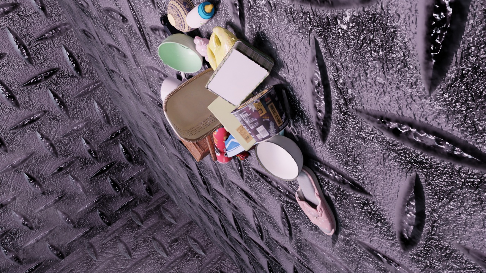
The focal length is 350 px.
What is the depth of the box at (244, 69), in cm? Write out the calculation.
Opposite edges: (257, 49), (222, 98)
Real span across the view ≈ 16.2 cm
Apparent span = sqrt((257 - 222)^2 + (98 - 49)^2) = 60 px
Depth = focal length * real span / apparent span = 350 * 16.2 / 60 = 94.5 cm
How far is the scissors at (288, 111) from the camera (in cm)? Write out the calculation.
Opposite edges: (282, 90), (298, 140)
Real span across the view ≈ 14.7 cm
Apparent span = sqrt((298 - 282)^2 + (140 - 90)^2) = 52 px
Depth = focal length * real span / apparent span = 350 * 14.7 / 52 = 98.9 cm
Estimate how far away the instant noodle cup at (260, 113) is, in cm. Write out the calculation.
Opposite edges: (237, 119), (281, 88)
Real span across the view ≈ 14.7 cm
Apparent span = sqrt((281 - 237)^2 + (119 - 88)^2) = 54 px
Depth = focal length * real span / apparent span = 350 * 14.7 / 54 = 95.3 cm
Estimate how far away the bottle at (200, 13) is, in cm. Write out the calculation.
Opposite edges: (187, 24), (213, 5)
Real span across the view ≈ 9.1 cm
Apparent span = sqrt((213 - 187)^2 + (24 - 5)^2) = 32 px
Depth = focal length * real span / apparent span = 350 * 9.1 / 32 = 99.5 cm
